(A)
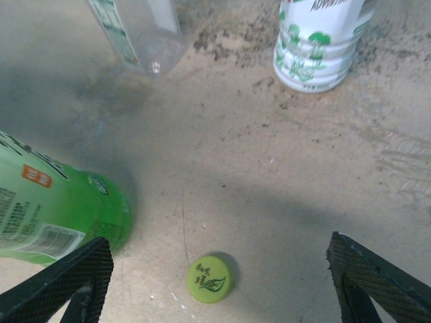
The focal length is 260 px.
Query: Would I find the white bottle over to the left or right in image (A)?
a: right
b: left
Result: a: right
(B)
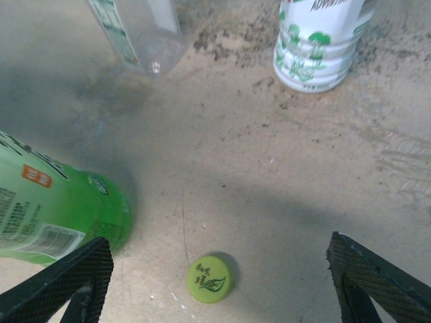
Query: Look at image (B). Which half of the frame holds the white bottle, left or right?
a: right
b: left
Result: a: right
